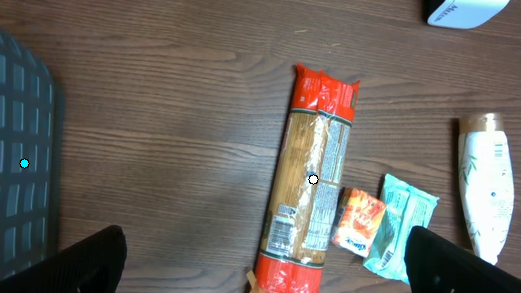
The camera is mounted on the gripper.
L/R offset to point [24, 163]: left: 22.4 centimeters
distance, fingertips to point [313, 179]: 23.3 centimeters
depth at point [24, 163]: 24.6 centimeters
